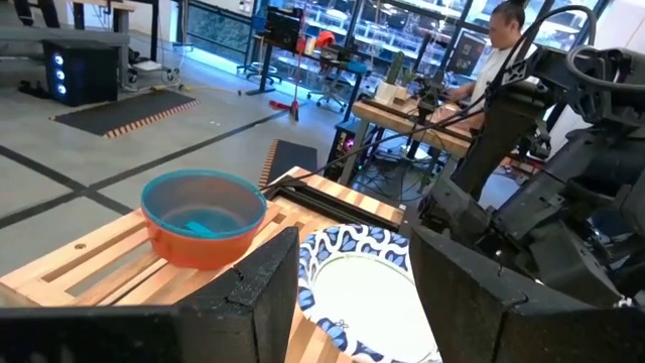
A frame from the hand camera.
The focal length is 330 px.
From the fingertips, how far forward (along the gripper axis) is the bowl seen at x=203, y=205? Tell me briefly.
242 mm or so.
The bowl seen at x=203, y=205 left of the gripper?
yes
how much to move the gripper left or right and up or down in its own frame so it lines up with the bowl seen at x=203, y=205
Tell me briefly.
You'd move 150 mm to the left and 92 mm down.
